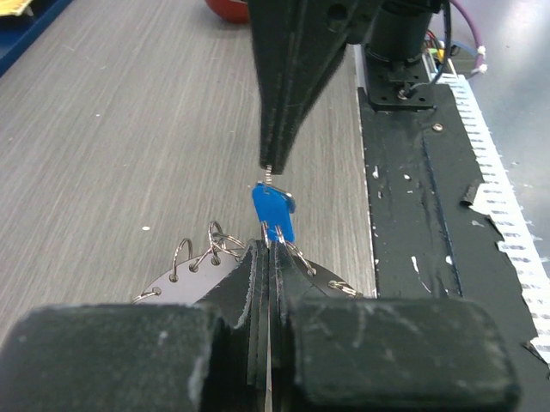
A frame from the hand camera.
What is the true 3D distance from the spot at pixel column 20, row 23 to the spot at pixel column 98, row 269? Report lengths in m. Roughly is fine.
0.45 meters

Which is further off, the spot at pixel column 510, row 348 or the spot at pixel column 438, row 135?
The spot at pixel column 438, row 135

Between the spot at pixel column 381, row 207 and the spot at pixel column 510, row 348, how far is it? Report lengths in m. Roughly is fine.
0.13 meters

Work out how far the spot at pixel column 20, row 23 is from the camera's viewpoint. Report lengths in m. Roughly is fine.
0.48 meters

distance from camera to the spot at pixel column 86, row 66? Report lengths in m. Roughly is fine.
0.43 meters

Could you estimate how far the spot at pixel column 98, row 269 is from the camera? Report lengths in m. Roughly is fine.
0.27 meters

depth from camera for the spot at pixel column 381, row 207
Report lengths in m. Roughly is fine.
0.29 meters

